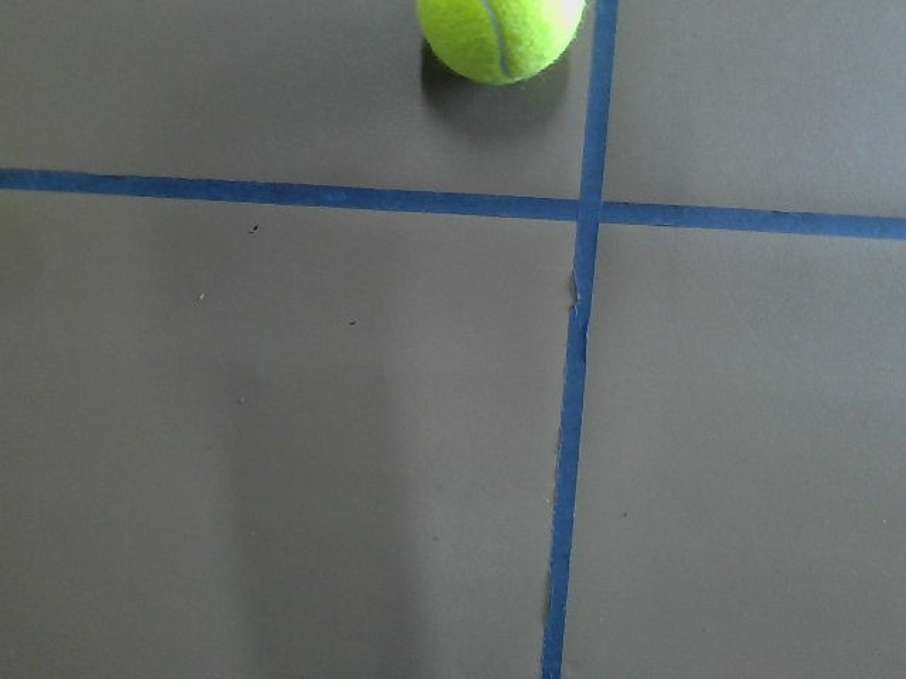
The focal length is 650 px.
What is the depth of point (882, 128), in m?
0.301
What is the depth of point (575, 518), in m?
0.326
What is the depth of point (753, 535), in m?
0.324
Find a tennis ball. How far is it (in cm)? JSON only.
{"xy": [491, 41], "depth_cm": 25.2}
